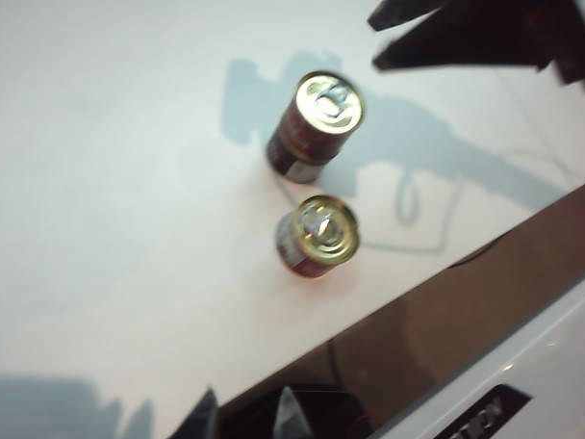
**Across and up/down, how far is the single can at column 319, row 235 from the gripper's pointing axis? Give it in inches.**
right 1.1 in; down 2.8 in

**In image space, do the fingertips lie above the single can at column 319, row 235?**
no

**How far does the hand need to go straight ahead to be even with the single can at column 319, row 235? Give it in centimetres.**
20.5 cm

